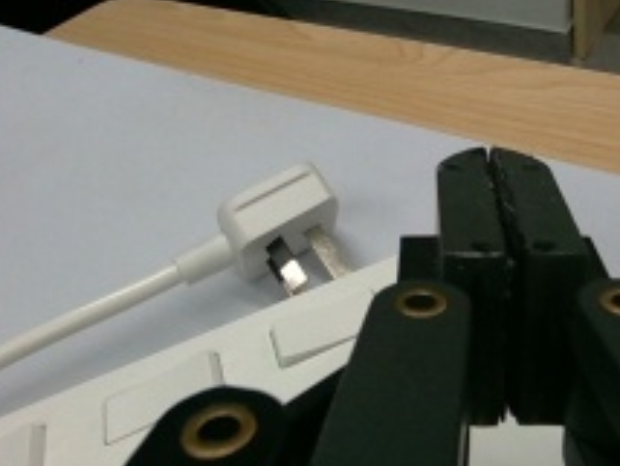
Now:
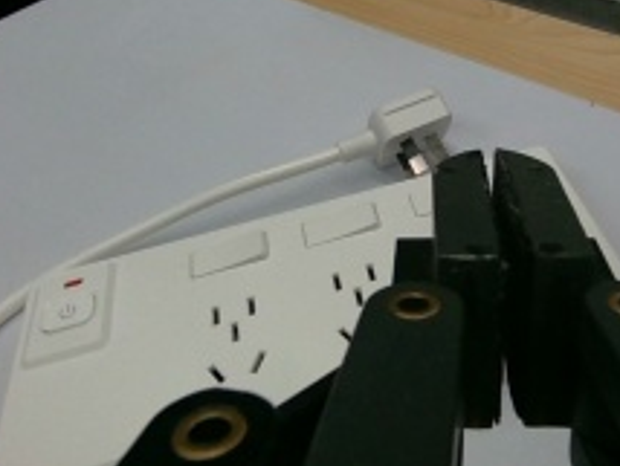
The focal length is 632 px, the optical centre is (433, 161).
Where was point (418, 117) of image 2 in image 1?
[286, 207]
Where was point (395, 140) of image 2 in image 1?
[255, 244]
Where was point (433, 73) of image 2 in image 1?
[324, 138]
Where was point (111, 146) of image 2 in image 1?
out of view
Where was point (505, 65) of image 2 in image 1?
[420, 115]
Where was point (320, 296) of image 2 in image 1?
out of view
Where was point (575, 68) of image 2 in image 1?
[506, 109]
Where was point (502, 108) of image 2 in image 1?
[414, 174]
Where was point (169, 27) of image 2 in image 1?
out of view
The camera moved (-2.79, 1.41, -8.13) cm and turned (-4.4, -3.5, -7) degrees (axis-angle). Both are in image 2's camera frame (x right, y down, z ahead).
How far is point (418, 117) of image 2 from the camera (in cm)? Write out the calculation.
In image 1: (286, 207)
Lens distortion: small
Corrected for the turn = (286, 207) rotated by (4.4, 3.5, 7) degrees = (325, 143)
Shift in x = 325 − 418 = -93 px
Pixels from centre = 325 − 433 = -108 px
Depth = (focal length × move right − pixels from centre × move ahead) / shift = (632 × (-2.79) − (-108) × (-8.13)) / (-93) = (-1763.28 − 878.04) / (-93) = -2641.32 / (-93) = 28.4 cm
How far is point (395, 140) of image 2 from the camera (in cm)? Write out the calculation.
In image 1: (255, 244)
Lens distortion: small
Corrected for the turn = (255, 244) rotated by (4.4, 3.5, 7) degrees = (291, 175)
Shift in x = 291 − 395 = -104 px
Pixels from centre = 291 − 433 = -142 px
Depth = (focal length × move right − pixels from centre × move ahead) / shift = (632 × (-2.79) − (-142) × (-8.13)) / (-104) = (-1763.28 − 1154.46) / (-104) = -2917.74 / (-104) = 28.1 cm
